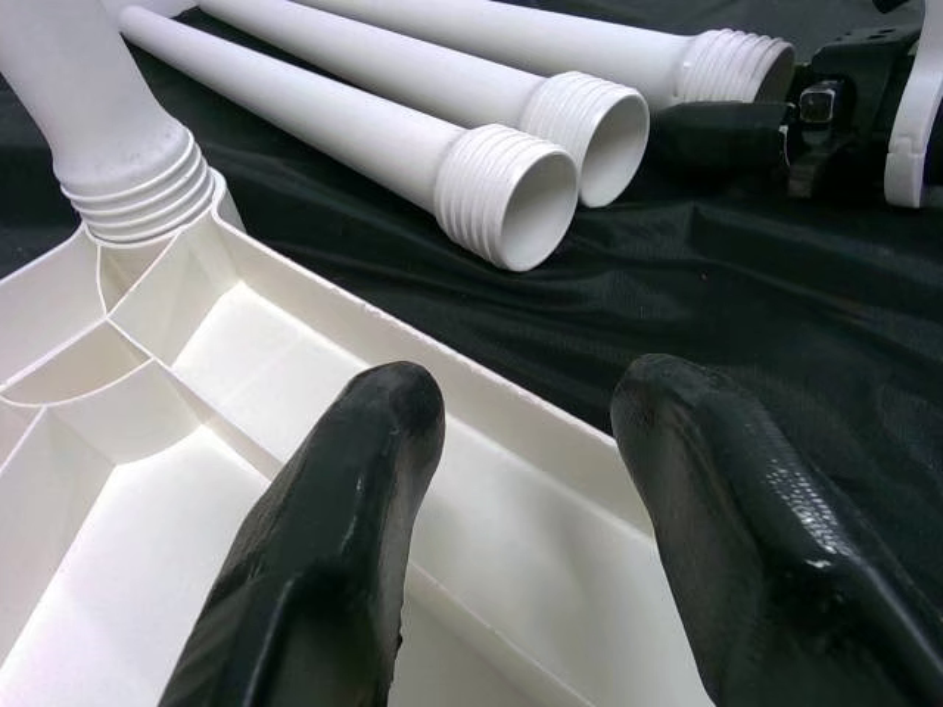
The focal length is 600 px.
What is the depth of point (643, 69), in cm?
25.3
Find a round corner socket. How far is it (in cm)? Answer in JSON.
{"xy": [506, 183], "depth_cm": 19.9}
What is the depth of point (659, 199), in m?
0.25
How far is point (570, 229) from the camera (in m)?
0.24
